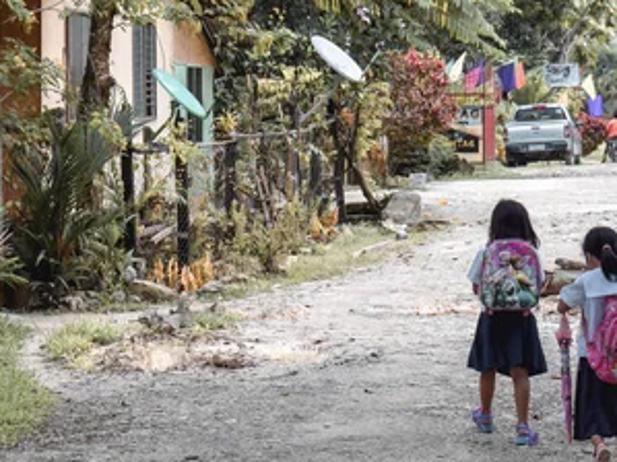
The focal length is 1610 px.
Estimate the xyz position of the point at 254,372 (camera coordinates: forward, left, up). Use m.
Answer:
(10.82, 0.36, -0.95)

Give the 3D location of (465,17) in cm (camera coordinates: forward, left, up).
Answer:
(2348, -229, 312)

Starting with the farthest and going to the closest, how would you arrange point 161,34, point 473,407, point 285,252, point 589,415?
point 161,34 → point 285,252 → point 473,407 → point 589,415

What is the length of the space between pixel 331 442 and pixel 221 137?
1180 cm

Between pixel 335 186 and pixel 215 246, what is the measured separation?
5653mm

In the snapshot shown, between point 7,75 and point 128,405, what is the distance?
16.0ft

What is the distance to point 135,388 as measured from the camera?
10262 millimetres

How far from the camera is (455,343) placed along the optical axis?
1195 cm

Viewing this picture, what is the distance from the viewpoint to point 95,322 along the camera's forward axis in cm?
1265

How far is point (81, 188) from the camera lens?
14.1 meters

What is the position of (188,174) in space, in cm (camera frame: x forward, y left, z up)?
(1579, 118, 56)

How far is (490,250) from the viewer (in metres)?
8.50

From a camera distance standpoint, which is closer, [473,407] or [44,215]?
[473,407]

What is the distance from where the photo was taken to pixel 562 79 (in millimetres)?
47775

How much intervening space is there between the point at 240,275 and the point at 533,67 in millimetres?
34840

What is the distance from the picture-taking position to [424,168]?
3523 centimetres

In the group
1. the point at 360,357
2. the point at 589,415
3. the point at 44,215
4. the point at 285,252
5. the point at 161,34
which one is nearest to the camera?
the point at 589,415

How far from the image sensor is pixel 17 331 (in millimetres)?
12405

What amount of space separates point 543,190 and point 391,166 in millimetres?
5581

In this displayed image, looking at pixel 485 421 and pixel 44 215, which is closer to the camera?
pixel 485 421

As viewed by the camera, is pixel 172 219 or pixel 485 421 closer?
pixel 485 421

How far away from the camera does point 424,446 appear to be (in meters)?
8.32

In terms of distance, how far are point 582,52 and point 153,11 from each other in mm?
20815
